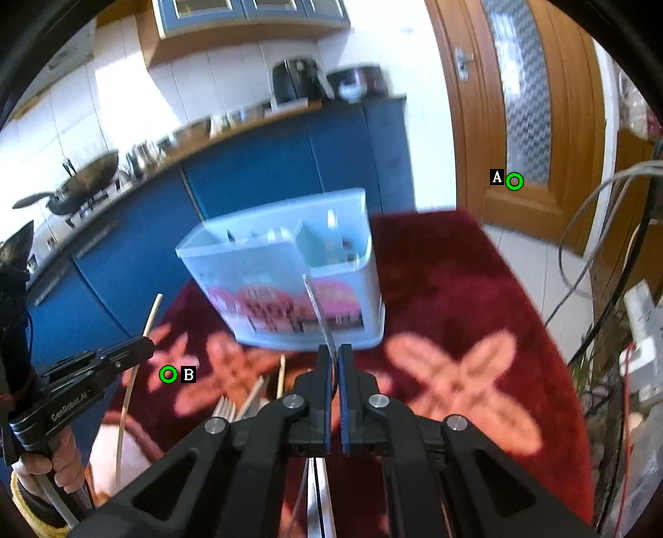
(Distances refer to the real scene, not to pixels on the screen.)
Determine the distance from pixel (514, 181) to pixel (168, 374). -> 1594 millimetres
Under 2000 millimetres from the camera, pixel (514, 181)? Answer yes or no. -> yes
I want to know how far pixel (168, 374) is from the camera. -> 276 millimetres
